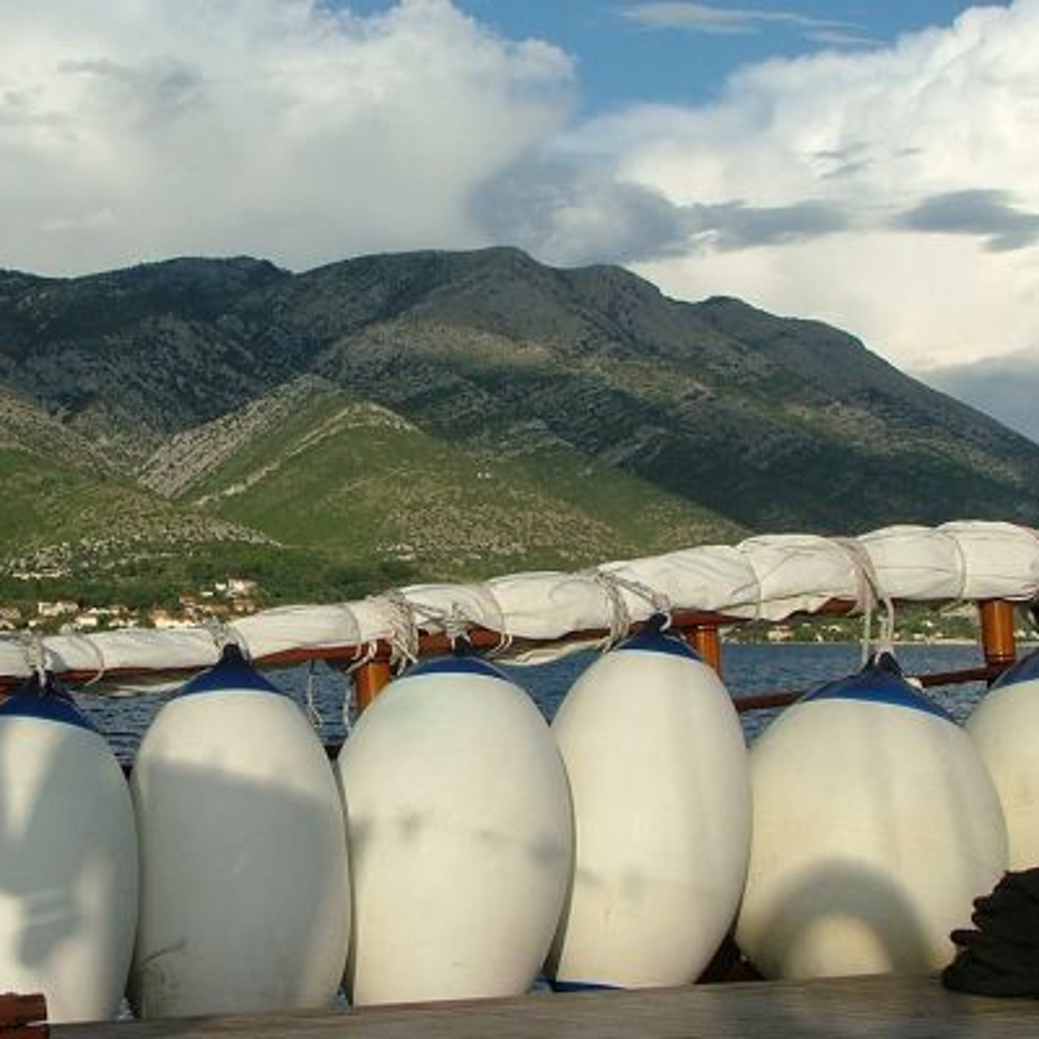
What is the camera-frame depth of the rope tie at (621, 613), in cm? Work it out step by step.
Edge pixels: (592, 568), (616, 647)
Physical size across the view ≈ 28.3 cm
Size in pixels = √((616 − 592)² + (647 − 568)²) = 83 px
Focal length ≈ 2150 px
Distance from the camera = focal length × physical size ÷ size in pixels = 2150 × 28.3 ÷ 83 = 733.1 cm
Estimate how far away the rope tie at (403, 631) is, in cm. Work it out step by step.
Edge pixels: (390, 589), (403, 672)
Physical size across the view ≈ 28.0 cm
Size in pixels = √((403 − 390)² + (672 − 589)²) = 84 px
Distance from the camera = focal length × physical size ÷ size in pixels = 2150 × 28.0 ÷ 84 = 716.7 cm
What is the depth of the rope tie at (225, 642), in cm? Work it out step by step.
Edge pixels: (202, 621), (251, 659)
Physical size across the view ≈ 20.1 cm
Size in pixels = √((251 − 202)² + (659 − 621)²) = 62 px
Distance from the camera = focal length × physical size ÷ size in pixels = 2150 × 20.1 ÷ 62 = 697.0 cm
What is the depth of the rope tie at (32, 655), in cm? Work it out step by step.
Edge pixels: (28, 631), (42, 684)
Physical size across the view ≈ 16.6 cm
Size in pixels = √((42 − 28)² + (684 − 631)²) = 55 px
Distance from the camera = focal length × physical size ÷ size in pixels = 2150 × 16.6 ÷ 55 = 648.9 cm
